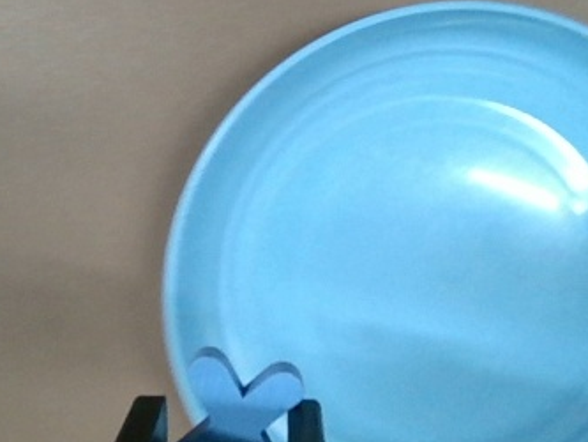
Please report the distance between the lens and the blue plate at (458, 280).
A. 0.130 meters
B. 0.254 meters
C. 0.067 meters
B

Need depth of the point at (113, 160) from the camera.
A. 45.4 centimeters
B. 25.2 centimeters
B

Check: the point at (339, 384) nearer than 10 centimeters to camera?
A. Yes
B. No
B

